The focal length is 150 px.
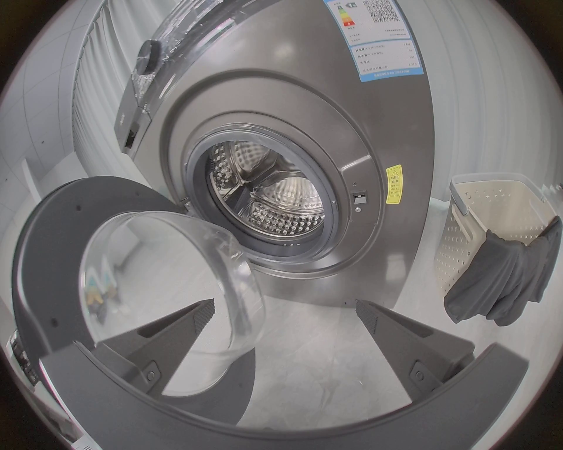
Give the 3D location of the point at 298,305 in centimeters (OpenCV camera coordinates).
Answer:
(7.2, 33.5, 59.3)

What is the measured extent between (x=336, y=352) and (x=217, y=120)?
2.213 ft

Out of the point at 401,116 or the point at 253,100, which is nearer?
the point at 401,116

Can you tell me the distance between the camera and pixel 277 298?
25.06 inches

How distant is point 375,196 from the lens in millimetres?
186

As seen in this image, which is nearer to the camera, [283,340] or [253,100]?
[253,100]

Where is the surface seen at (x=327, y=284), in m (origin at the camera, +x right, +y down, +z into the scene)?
(0.125, 0.164, 0.393)

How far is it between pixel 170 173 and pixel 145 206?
4.07 inches

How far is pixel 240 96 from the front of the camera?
151 millimetres

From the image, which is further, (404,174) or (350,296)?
(350,296)

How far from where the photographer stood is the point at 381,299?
37.0 cm

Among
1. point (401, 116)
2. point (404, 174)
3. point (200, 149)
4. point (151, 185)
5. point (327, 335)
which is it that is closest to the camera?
point (401, 116)

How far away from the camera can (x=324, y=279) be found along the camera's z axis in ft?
1.228

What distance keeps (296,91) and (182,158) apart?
24.6 centimetres

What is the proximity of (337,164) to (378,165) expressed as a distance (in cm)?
5.1

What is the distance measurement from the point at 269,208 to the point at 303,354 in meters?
0.556

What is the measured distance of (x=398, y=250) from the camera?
0.756 feet

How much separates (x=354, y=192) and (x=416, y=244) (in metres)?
0.152

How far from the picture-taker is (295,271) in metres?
0.392

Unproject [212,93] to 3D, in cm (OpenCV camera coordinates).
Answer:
(-9.1, -17.5, 15.1)

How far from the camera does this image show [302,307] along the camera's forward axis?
579 millimetres

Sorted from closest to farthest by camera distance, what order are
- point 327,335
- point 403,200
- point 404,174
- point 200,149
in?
point 404,174
point 403,200
point 200,149
point 327,335

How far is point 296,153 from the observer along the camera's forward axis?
7.40 inches
